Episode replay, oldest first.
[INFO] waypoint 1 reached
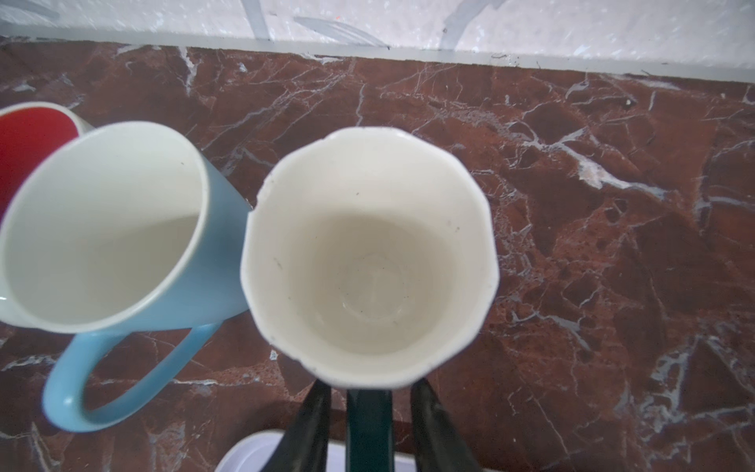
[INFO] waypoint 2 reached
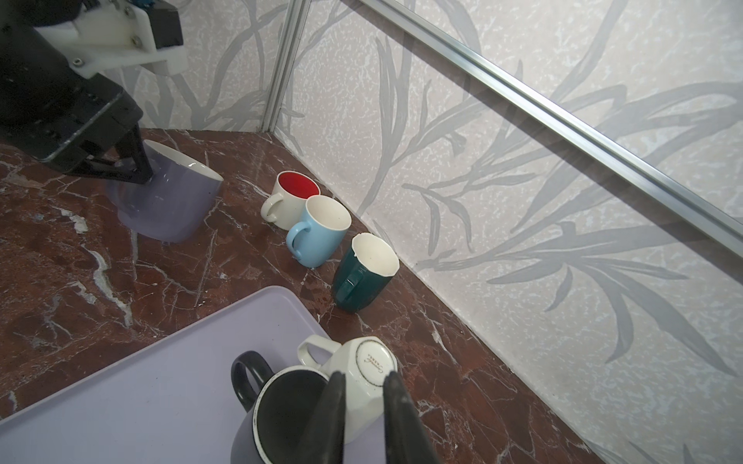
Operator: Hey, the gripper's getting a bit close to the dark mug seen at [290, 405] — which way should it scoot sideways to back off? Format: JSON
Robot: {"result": "right"}
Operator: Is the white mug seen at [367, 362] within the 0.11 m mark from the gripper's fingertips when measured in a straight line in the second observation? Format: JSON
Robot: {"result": false}
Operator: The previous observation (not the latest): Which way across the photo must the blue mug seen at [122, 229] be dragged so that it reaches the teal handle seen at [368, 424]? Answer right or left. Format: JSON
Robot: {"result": "right"}
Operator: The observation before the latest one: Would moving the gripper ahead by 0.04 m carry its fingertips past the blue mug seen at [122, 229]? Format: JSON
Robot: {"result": false}
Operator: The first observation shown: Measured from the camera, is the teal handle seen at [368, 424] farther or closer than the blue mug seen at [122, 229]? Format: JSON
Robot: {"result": "closer"}
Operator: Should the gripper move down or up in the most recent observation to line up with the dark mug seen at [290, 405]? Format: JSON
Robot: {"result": "down"}
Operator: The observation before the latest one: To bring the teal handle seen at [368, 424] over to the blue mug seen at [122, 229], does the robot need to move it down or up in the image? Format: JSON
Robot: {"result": "up"}
